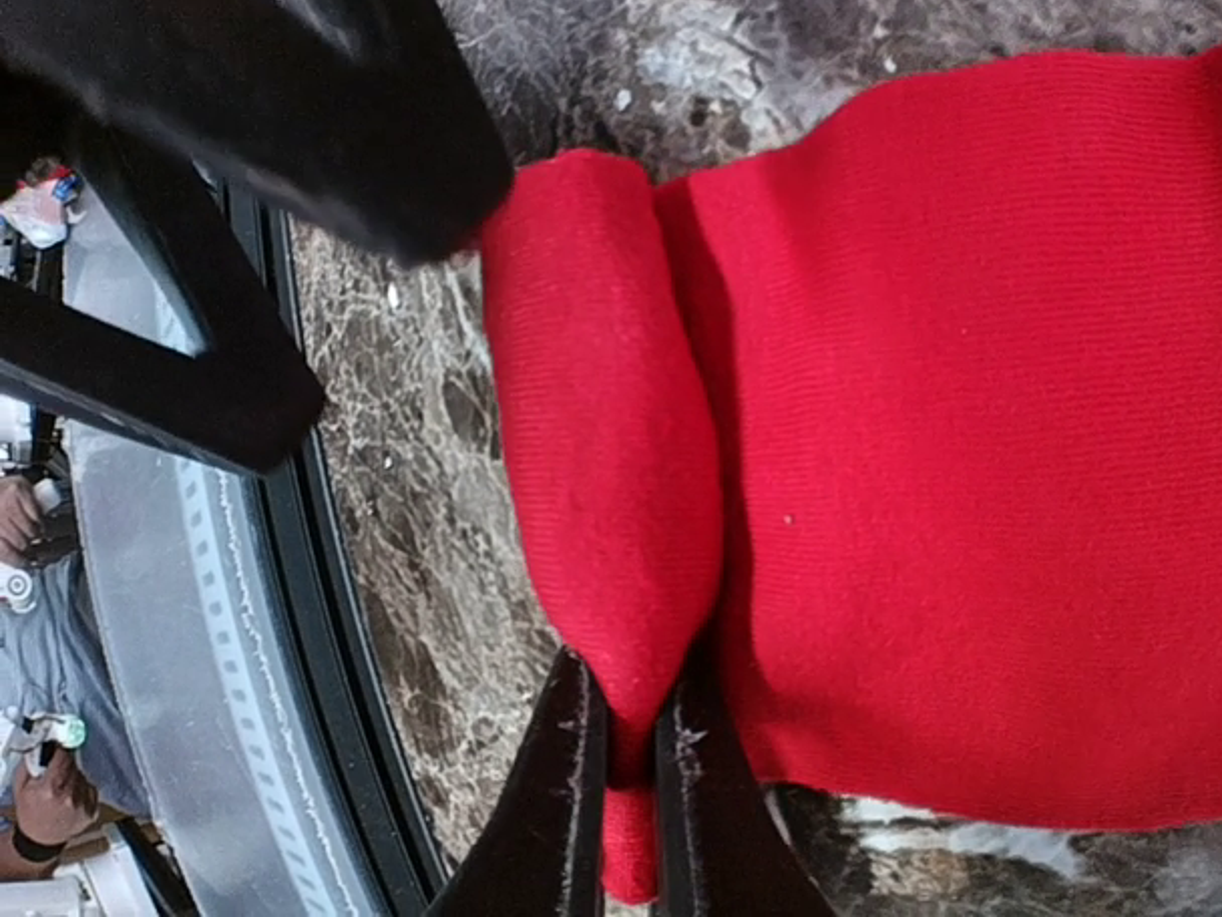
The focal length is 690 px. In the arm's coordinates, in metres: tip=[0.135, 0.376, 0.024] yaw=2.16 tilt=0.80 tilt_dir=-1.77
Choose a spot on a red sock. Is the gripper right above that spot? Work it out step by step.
Red sock: at (927, 375)
Going straight down, the gripper lands at: (632, 681)
Offset right in the picture ~ 0.032 m
Offset up in the picture ~ 0.037 m
Picture right, in the arm's axes = (cos(yaw), sin(yaw)) = (cos(2.16), sin(2.16)) = (-0.556, 0.831)
Picture up, in the arm's axes = (-sin(yaw), cos(yaw)) = (-0.831, -0.556)
Move = offset right * picture right + offset up * picture up = 0.032 * (-0.556, 0.831) + 0.037 * (-0.831, -0.556) = (-0.049, 0.006) m
New position = tip + move = (0.135, 0.376) + (-0.049, 0.006) = (0.086, 0.382) m
Distance to move = sqrt((-0.049)**2 + 0.006**2) = 0.049 m
Lined up (within 0.02 m)? 0.049 >= 0.02, so no
